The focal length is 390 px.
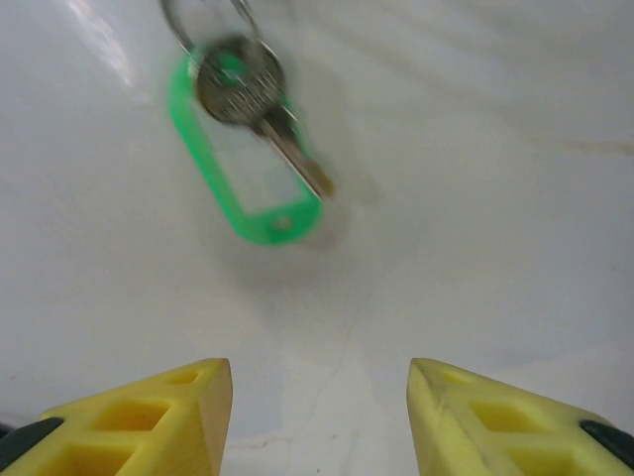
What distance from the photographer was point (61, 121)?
0.073 meters

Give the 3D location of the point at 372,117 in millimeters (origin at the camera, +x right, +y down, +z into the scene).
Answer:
(12, -24, 78)

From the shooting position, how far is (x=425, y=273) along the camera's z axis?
11.2 centimetres

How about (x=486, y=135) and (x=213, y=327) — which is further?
(x=213, y=327)

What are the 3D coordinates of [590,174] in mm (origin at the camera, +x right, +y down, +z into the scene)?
(65, -15, 91)

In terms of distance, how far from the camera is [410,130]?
0.080 meters

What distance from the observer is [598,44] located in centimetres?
7.1

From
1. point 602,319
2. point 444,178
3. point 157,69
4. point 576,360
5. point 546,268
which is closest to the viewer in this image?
point 157,69

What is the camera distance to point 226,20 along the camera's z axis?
0.208 feet

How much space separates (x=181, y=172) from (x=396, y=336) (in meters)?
0.091

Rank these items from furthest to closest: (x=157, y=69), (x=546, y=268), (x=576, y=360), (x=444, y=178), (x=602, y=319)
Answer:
(x=576, y=360)
(x=602, y=319)
(x=546, y=268)
(x=444, y=178)
(x=157, y=69)

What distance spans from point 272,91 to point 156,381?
6.0 centimetres

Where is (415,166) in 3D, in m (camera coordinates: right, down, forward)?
(0.022, -0.016, 0.086)

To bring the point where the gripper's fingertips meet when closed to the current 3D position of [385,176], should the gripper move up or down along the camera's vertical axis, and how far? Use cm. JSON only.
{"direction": "up", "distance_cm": 4.8}

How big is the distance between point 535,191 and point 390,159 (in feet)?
0.127

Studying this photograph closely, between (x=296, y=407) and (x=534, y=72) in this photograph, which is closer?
(x=534, y=72)

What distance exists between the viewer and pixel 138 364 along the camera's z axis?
0.135 meters

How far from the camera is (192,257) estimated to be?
0.101 meters

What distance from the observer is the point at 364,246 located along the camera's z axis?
4.05 inches

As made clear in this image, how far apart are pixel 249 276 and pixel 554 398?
16.7 centimetres

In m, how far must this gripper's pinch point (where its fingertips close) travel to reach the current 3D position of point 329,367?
0.055

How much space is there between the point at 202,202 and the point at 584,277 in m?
0.115

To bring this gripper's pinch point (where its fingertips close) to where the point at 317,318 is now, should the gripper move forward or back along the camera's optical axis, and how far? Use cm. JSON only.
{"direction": "forward", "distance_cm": 3.0}

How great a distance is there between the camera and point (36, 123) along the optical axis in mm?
73

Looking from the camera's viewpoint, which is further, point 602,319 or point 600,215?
point 602,319

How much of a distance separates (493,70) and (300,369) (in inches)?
4.56

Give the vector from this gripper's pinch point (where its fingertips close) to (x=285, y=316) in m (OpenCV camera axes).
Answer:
(-0.011, -0.009, 0.028)
